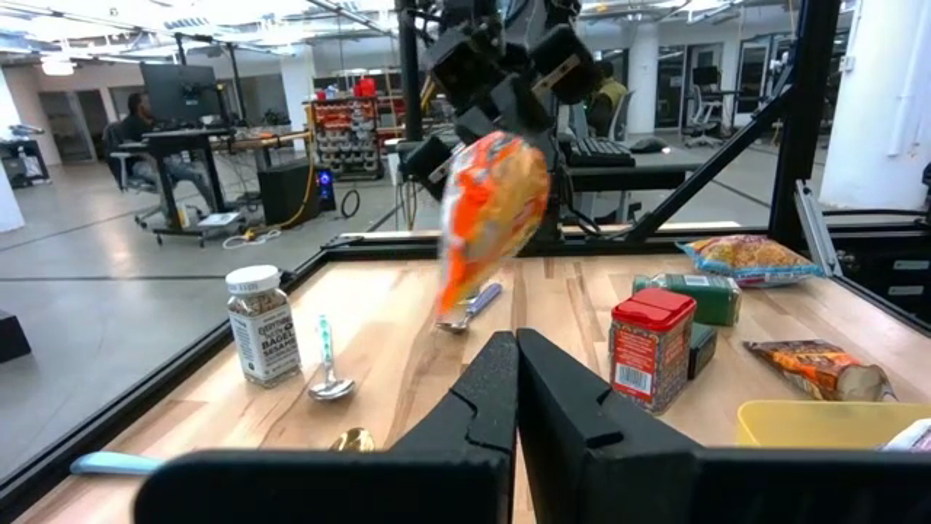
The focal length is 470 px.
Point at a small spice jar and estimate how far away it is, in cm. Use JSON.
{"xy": [259, 307], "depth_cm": 42.7}
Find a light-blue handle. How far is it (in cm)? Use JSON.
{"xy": [105, 463], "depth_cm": 34.4}
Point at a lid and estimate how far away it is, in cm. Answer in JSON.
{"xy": [253, 278], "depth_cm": 42.2}
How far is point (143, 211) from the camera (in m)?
4.978
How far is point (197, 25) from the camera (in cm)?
458.6
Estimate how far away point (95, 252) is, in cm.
409.9
